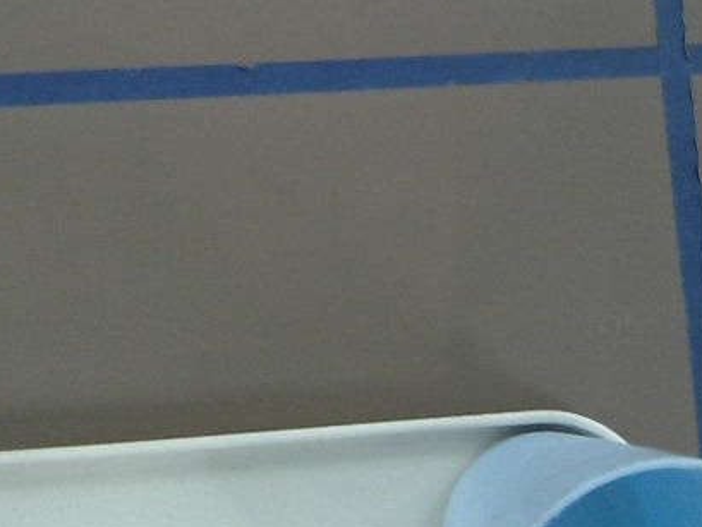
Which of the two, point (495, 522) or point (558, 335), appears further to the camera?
point (558, 335)

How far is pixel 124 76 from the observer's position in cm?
23.1

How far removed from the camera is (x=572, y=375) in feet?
0.787

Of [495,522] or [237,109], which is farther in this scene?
[237,109]

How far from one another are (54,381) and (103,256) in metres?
0.037

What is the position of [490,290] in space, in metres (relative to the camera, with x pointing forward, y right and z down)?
(0.239, 0.042, 0.008)

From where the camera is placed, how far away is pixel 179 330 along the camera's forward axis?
231 millimetres

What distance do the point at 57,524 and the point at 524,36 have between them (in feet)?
0.640

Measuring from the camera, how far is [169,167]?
0.761 feet

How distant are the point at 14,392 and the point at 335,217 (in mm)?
102

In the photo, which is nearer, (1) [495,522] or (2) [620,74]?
(1) [495,522]

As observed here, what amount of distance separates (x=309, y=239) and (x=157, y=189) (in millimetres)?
46

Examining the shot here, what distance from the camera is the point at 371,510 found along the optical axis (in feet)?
0.761

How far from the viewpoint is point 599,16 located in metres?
0.243

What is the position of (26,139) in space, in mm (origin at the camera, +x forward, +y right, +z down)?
(229, -93, -35)

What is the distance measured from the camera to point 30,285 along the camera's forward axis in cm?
22.8

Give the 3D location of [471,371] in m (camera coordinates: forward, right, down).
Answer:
(0.237, 0.035, 0.032)

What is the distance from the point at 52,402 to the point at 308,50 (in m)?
0.125

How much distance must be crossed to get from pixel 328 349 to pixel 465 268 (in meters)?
0.047

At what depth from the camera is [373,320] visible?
0.236 m

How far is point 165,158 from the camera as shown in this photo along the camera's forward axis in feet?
0.761
